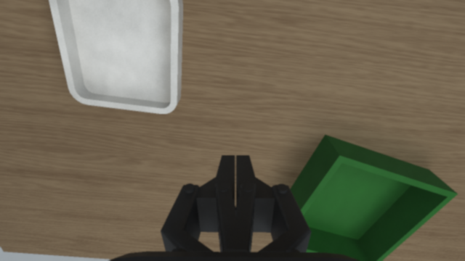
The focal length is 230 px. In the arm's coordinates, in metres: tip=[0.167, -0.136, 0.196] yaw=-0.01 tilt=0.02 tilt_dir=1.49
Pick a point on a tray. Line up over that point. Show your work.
Tray: pixel (121, 51)
Spot straight below the gripper: (235, 101)
Error right in the picture ≈ -0.101 m
Error up in the picture ≈ 0.049 m
Picture right, in the arm's axes = (cos(yaw), sin(yaw)) = (cos(-0.01), sin(-0.01)) = (1.000, -0.010)
Picture up, in the arm's axes = (-sin(yaw), cos(yaw)) = (0.010, 1.000)
Move = error right × picture right + error up × picture up = -0.101 × (1.000, -0.010) + 0.049 × (0.010, 1.000) = (-0.101, 0.050) m
Target = tip + move = (0.167, -0.136) + (-0.101, 0.050) = (0.066, -0.086) m
Length of the move = √((-0.101)² + 0.050²) = 0.113 m
Lined up already (within 0.02 m)? 0.113 ≥ 0.02, so no
